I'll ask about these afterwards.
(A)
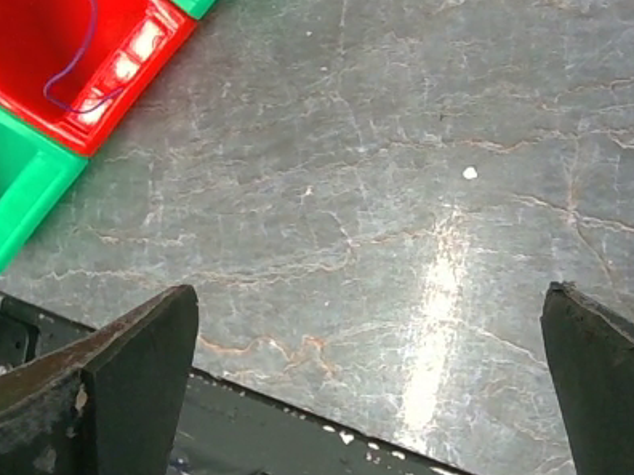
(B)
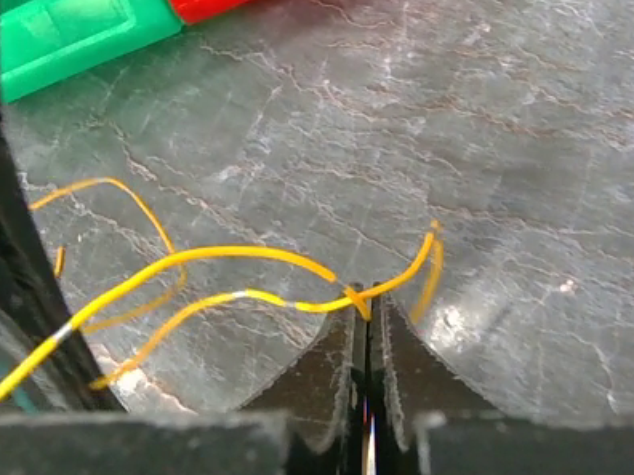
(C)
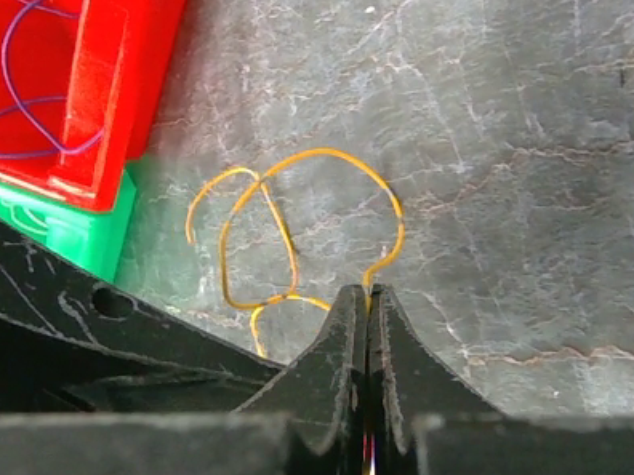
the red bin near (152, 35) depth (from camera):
24.8 cm
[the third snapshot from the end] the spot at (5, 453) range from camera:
7.8 cm
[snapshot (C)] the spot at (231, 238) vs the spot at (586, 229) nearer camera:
the spot at (586, 229)
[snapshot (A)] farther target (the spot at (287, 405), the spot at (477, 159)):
the spot at (287, 405)
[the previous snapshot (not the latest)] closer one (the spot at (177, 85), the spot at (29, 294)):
the spot at (29, 294)
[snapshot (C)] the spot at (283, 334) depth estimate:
24.7 cm
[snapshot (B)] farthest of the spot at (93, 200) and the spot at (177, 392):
the spot at (93, 200)
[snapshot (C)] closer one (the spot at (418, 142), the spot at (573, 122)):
the spot at (573, 122)
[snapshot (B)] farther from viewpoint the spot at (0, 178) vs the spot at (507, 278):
the spot at (507, 278)
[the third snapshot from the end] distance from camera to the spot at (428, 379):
32.5 cm
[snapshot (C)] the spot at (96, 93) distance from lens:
26.1 cm
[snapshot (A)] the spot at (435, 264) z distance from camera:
32.7 cm
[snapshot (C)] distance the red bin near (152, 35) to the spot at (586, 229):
18.3 cm
